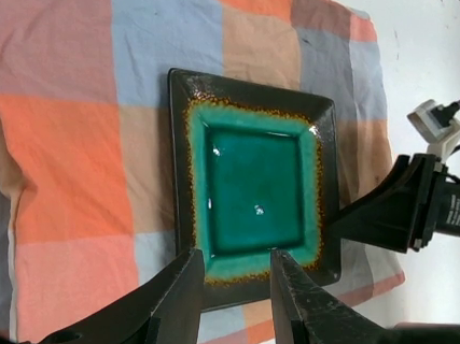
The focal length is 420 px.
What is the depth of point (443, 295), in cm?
67.5
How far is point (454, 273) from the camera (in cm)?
70.0
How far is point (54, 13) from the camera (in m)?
0.293
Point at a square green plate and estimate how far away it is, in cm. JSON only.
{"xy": [255, 186], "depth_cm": 41.5}
